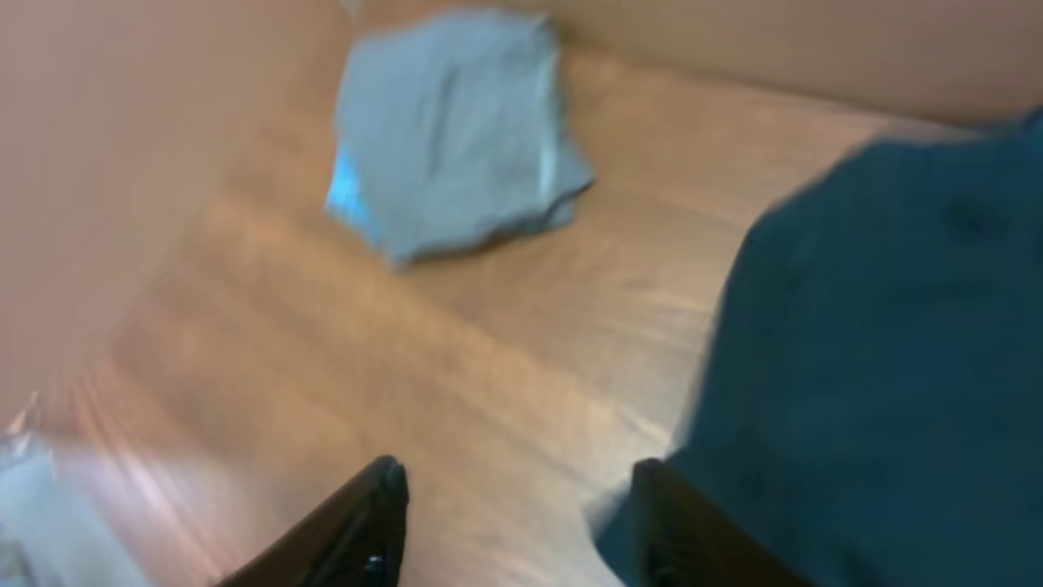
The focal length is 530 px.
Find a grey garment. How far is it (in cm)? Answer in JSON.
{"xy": [468, 160], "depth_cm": 54.4}
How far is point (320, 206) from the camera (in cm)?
72.2
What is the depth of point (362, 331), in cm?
62.4
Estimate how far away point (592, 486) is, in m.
0.479
